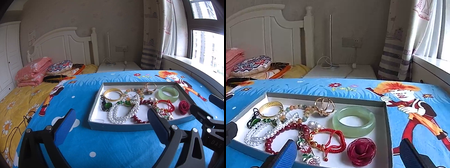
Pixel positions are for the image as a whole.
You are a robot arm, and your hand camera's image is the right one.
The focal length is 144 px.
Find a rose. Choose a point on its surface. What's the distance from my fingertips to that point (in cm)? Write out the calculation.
Where the fingertips would meet: at (349, 142), depth ≈ 12.9 cm
Rose: at (361, 151), depth ≈ 18.5 cm
Ahead = object depth - fingertip depth = 18.5 - 12.9 = 5.6 cm
Right of the fingertips ≈ 1.7 cm
Down from the fingertips ≈ 2.8 cm
Total distance = √(ahead² + right² + down²) = √(5.6² + 1.7² + 2.8²) = 6.5 cm
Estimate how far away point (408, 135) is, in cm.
24.3
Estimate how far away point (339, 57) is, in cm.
125.6
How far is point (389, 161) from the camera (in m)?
0.17
